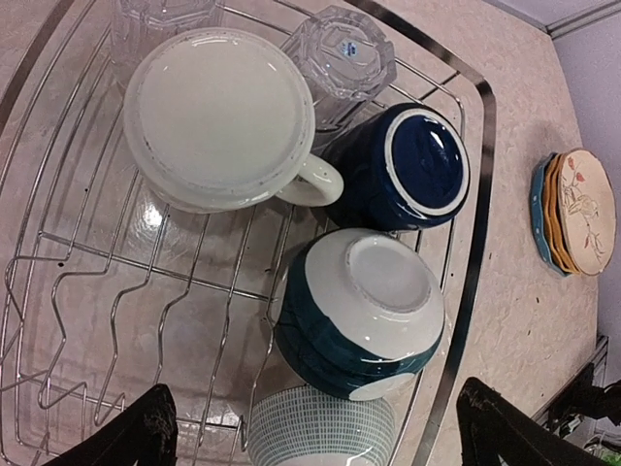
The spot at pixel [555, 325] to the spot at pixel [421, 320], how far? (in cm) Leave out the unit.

45.5

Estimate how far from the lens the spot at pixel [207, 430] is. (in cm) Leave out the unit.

24.9

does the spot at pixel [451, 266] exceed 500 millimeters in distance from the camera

no

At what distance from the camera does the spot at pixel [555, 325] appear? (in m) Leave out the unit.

0.457

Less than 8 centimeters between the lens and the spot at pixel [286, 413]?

no

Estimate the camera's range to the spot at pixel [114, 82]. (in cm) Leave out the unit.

23.0

